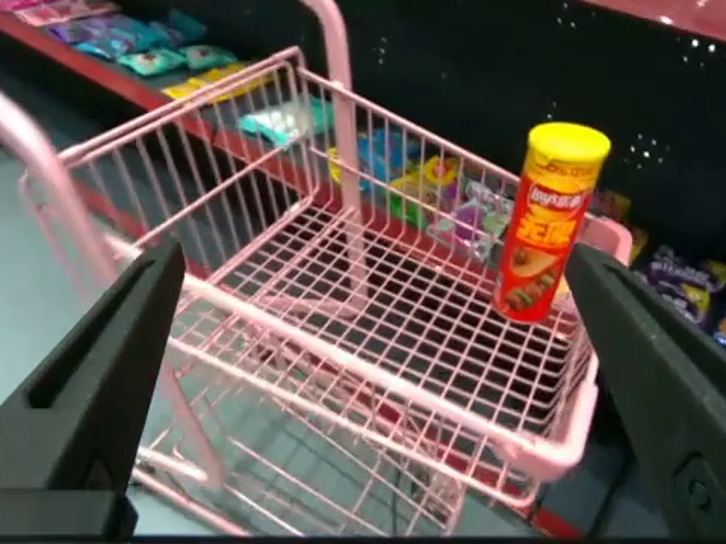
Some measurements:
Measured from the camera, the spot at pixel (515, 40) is 82.5 cm away.
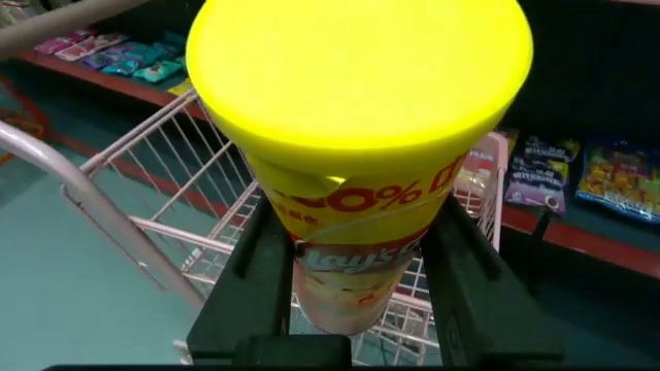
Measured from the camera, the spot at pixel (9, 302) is 111.7 cm away.
